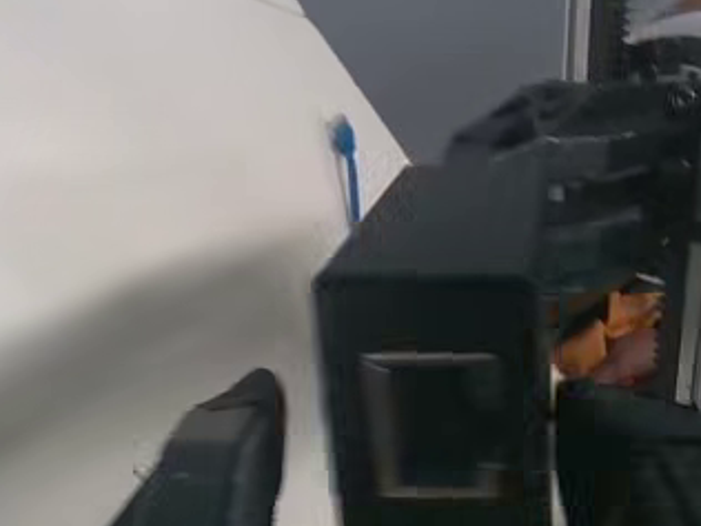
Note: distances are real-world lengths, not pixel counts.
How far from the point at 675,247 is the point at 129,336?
0.469 feet

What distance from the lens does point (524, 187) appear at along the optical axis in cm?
11.2

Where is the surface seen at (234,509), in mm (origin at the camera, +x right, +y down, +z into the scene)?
(-10, 22, 78)

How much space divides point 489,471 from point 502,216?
0.030 meters

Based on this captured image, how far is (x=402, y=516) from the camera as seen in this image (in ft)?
0.296

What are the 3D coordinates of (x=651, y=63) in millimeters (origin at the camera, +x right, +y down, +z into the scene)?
(67, -44, 198)

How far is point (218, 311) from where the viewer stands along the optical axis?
292mm

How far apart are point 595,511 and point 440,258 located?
0.030 meters

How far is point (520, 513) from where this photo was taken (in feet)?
0.290

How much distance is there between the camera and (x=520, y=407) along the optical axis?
85 millimetres

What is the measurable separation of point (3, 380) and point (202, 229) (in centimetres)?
13.4

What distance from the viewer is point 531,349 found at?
0.084 meters

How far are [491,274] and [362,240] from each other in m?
0.017

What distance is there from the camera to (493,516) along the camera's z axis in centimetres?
8.9

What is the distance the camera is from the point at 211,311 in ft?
0.948

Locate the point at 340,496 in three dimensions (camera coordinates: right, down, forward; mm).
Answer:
(-1, 24, 91)

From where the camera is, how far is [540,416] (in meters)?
0.086
